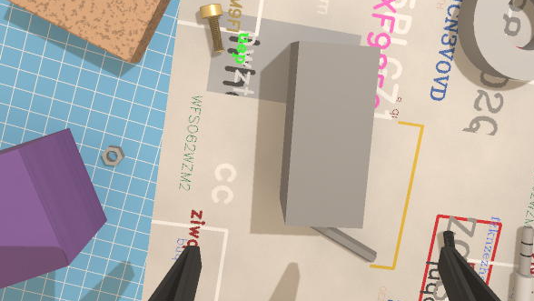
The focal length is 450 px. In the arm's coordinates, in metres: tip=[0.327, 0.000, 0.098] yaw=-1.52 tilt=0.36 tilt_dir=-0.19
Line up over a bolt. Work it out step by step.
Bolt: pixel (213, 23)
Spot straight below the gripper: (299, 197)
Error right in the image ≈ -0.042 m
Error up in the image ≈ 0.083 m
Image right, in the arm's axes = (cos(yaw), sin(yaw)) = (cos(-1.52), sin(-1.52)) = (0.051, -0.999)
Image up, in the arm's axes = (-sin(yaw), cos(yaw)) = (0.999, 0.051)
Move = error right * image right + error up * image up = -0.042 * (0.051, -0.999) + 0.083 * (0.999, 0.051) = (0.081, 0.046) m
Goal = tip + move = (0.327, 0.000) + (0.081, 0.046) = (0.408, 0.046) m
Distance to move = sqrt(0.081^2 + 0.046^2) = 0.093 m
Lined up before moving (within 0.02 m)? 0.093 >= 0.02, so no
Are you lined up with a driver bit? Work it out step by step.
Driver bit: pixel (348, 243)
Spot straight below the gripper: (299, 197)
Error right in the image ≈ 0.033 m
Error up in the image ≈ -0.040 m
Image right, in the arm's axes = (cos(yaw), sin(yaw)) = (cos(-1.52), sin(-1.52)) = (0.051, -0.999)
Image up, in the arm's axes = (-sin(yaw), cos(yaw)) = (0.999, 0.051)
Move = error right * image right + error up * image up = 0.033 * (0.051, -0.999) + (-0.040) * (0.999, 0.051) = (-0.038, -0.035) m
Goal = tip + move = (0.327, 0.000) + (-0.038, -0.035) = (0.289, -0.035) m
Distance to move = sqrt((-0.038)^2 + (-0.035)^2) = 0.052 m
Lined up (within 0.02 m)? 0.052 >= 0.02, so no
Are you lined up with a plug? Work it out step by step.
Plug: pixel (523, 279)
Spot straight below the gripper: (299, 197)
Error right in the image ≈ 0.140 m
Error up in the image ≈ -0.065 m
Image right, in the arm's axes = (cos(yaw), sin(yaw)) = (cos(-1.52), sin(-1.52)) = (0.051, -0.999)
Image up, in the arm's axes = (-sin(yaw), cos(yaw)) = (0.999, 0.051)
Move = error right * image right + error up * image up = 0.140 * (0.051, -0.999) + (-0.065) * (0.999, 0.051) = (-0.058, -0.143) m
Goal = tip + move = (0.327, 0.000) + (-0.058, -0.143) = (0.269, -0.143) m
Distance to move = sqrt((-0.058)^2 + (-0.143)^2) = 0.154 m
Lined up (within 0.02 m)? 0.154 >= 0.02, so no
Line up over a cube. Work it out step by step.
Cube: pixel (44, 207)
Spot straight below the gripper: (299, 197)
Error right in the image ≈ -0.112 m
Error up in the image ≈ 0.002 m
Image right, in the arm's axes = (cos(yaw), sin(yaw)) = (cos(-1.52), sin(-1.52)) = (0.051, -0.999)
Image up, in the arm's axes = (-sin(yaw), cos(yaw)) = (0.999, 0.051)
Move = error right * image right + error up * image up = -0.112 * (0.051, -0.999) + 0.002 * (0.999, 0.051) = (-0.004, 0.112) m
Goal = tip + move = (0.327, 0.000) + (-0.004, 0.112) = (0.323, 0.112) m
Distance to move = sqrt((-0.004)^2 + 0.112^2) = 0.112 m
Lined up before moving (within 0.02 m)? 0.112 >= 0.02, so no
